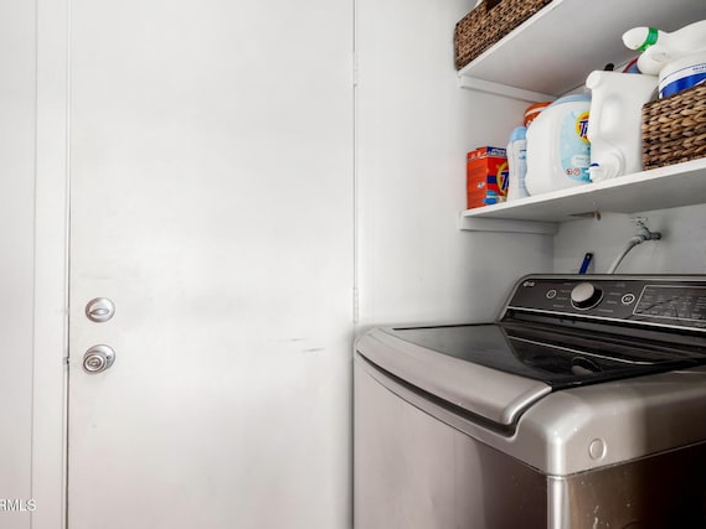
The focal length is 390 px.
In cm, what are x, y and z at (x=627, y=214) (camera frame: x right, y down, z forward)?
(90, -16, 131)

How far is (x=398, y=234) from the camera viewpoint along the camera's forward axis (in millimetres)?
1278

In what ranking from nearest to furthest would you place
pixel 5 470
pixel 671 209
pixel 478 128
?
pixel 5 470, pixel 671 209, pixel 478 128

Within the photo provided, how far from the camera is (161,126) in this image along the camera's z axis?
1042 mm

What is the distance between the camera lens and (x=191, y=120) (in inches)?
42.1

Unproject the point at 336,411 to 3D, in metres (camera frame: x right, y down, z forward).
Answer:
(-0.05, 0.45, 1.20)

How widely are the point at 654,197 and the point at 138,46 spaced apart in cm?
140

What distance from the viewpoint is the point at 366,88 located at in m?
1.25

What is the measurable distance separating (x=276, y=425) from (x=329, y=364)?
0.75ft

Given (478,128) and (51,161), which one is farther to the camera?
(478,128)

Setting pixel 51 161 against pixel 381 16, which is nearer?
pixel 51 161

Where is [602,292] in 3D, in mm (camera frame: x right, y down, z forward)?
(656, 75, 1052)

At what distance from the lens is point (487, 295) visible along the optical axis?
55.3 inches

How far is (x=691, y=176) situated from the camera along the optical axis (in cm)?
82

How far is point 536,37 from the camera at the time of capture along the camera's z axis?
1.14 m

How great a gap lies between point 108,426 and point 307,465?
1.78 feet

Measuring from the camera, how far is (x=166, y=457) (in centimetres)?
102

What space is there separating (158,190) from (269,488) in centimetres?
88

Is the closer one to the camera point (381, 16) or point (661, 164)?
point (661, 164)

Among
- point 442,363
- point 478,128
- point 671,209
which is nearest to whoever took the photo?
point 442,363

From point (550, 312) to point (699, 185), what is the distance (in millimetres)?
459

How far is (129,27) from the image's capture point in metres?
1.02

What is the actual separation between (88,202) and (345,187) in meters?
0.69
